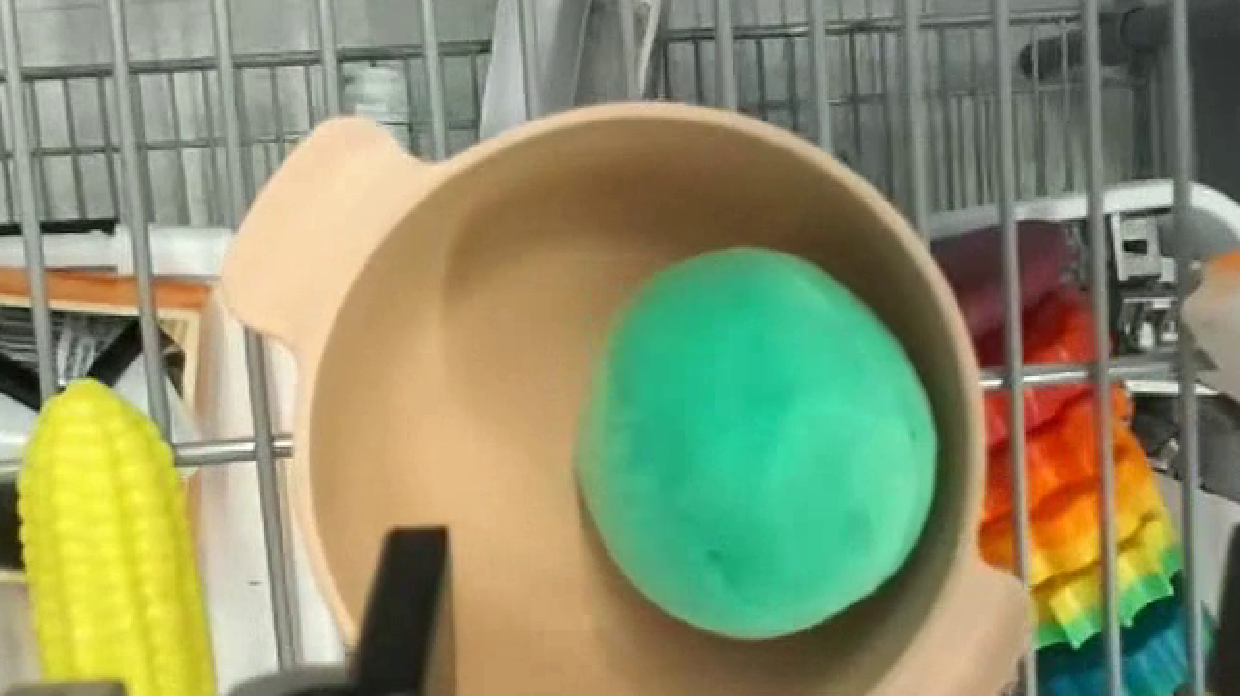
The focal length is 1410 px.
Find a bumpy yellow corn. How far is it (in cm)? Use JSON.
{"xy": [116, 596], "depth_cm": 26.9}
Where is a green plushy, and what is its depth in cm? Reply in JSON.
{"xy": [758, 417], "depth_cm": 24.8}
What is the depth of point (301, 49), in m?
0.95
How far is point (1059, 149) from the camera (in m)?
1.01
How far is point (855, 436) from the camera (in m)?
0.25
